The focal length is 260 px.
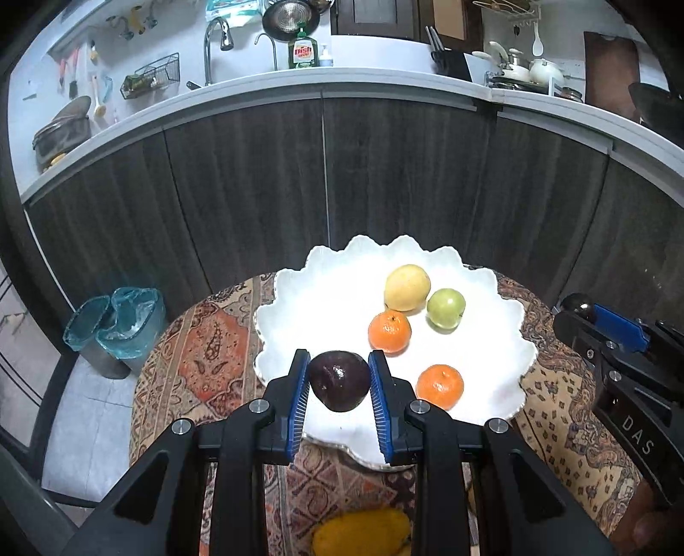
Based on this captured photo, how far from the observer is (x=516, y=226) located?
0.515m

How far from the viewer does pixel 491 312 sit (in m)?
0.273

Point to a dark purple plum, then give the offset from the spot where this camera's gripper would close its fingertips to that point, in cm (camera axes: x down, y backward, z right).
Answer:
(340, 380), offset (0.1, 3.0, 0.1)

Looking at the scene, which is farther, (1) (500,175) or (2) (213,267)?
(2) (213,267)

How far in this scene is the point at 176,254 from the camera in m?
0.687

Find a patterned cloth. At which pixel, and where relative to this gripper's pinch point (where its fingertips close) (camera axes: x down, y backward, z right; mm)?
(205, 351), offset (40, -159, -165)

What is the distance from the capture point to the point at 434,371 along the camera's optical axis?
0.223m

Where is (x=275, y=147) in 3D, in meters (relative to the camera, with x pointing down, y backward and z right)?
(-0.335, -0.540, -0.150)

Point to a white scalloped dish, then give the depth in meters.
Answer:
(342, 274), 0.339 meters

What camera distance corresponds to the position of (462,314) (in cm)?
29.0

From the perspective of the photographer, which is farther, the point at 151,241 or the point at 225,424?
the point at 151,241

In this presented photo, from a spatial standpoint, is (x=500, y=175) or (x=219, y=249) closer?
(x=500, y=175)

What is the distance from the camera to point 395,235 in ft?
2.400

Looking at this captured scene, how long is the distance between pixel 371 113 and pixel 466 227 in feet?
1.457

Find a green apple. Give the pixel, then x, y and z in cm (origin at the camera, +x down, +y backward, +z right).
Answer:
(446, 308), at (2.0, -28.1, 12.1)

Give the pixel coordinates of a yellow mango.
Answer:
[361,533]

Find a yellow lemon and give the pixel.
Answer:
(406, 288)

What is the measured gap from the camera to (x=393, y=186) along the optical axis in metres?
0.635

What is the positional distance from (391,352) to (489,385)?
11.4cm

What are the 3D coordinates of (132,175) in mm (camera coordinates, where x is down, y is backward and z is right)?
(-314, -504, -567)

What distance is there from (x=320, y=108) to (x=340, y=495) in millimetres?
666

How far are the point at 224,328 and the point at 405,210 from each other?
1.843 ft

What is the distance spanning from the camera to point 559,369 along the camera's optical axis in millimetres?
241
